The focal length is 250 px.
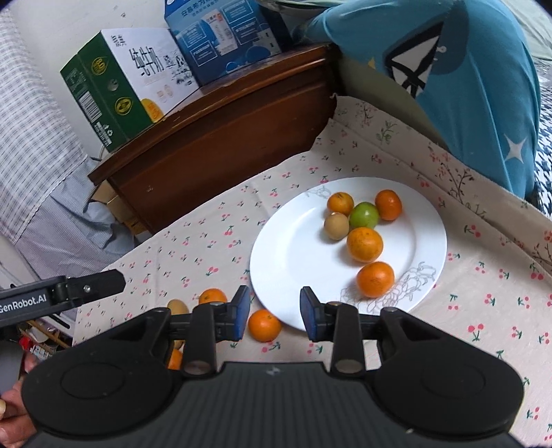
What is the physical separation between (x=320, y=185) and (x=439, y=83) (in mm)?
204

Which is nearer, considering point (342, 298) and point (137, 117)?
point (342, 298)

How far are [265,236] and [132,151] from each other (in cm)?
28.0

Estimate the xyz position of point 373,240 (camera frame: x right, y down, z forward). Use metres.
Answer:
(0.090, 0.008, 0.218)

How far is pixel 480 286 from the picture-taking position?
6.48 inches

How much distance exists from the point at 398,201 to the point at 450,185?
5.8 centimetres

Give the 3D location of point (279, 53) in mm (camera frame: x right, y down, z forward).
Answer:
(16, -385, 459)

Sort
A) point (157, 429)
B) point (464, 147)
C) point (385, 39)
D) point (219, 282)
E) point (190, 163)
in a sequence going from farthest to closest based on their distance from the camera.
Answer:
point (190, 163) > point (219, 282) > point (385, 39) > point (464, 147) > point (157, 429)

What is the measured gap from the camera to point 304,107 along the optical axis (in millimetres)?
388

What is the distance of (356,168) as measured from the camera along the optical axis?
34.1 cm

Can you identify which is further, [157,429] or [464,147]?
[464,147]

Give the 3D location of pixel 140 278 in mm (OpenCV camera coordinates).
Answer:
(-211, 76, 370)

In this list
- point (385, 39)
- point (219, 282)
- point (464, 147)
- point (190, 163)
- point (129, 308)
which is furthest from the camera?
point (190, 163)

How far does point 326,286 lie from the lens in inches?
9.23

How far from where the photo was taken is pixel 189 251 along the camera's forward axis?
364 millimetres

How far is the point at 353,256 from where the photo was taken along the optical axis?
0.755 ft

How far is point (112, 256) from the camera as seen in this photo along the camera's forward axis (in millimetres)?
617

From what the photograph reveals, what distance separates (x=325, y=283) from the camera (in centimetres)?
23.7

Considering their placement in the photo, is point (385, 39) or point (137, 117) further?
point (137, 117)

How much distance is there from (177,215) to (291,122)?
283mm

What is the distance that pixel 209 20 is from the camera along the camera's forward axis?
432 mm

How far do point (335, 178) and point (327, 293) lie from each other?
18.6cm

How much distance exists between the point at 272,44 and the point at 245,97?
8.77 inches
